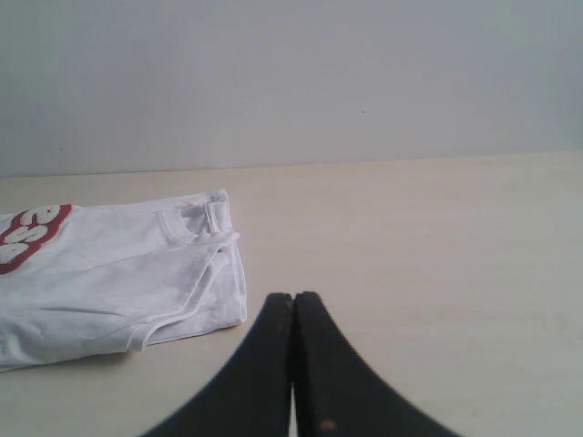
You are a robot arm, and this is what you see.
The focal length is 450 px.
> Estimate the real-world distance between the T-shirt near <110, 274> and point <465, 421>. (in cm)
34.3
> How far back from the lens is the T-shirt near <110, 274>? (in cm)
45.7
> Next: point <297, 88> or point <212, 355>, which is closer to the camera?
point <212, 355>
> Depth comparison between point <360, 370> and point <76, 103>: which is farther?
point <76, 103>
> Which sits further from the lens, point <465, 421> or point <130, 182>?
point <130, 182>
